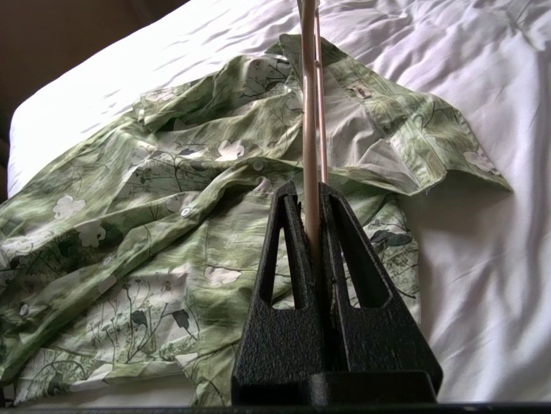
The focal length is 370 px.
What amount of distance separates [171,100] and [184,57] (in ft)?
0.719

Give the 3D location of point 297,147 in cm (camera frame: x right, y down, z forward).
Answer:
(2.6, -7.1, 43.8)

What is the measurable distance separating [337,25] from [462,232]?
41.1 cm

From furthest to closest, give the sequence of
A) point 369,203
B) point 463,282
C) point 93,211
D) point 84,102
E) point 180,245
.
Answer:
point 84,102, point 93,211, point 180,245, point 369,203, point 463,282

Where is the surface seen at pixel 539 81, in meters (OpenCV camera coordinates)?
(0.276, -0.131, 0.377)

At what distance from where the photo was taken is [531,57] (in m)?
0.404

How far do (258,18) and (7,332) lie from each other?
628mm

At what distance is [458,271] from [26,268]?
18.07 inches

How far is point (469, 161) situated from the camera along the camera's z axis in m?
0.332

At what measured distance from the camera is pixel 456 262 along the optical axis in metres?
0.293

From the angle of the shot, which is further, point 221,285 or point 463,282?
point 221,285

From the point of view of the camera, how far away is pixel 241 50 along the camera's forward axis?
0.640 meters

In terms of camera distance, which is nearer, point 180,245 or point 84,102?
point 180,245

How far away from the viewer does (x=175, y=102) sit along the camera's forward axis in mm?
530

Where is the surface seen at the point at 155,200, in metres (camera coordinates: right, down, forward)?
(-0.143, -0.007, 0.437)

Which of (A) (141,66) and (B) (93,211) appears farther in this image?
(A) (141,66)

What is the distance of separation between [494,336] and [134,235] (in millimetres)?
354

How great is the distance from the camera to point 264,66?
1.752 feet

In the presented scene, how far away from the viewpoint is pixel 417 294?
0.280 metres

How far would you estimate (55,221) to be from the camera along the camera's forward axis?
48.4 cm

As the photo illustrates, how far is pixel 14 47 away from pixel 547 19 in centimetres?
160.2

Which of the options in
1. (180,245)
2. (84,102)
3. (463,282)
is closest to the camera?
(463,282)

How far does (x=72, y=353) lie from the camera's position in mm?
363
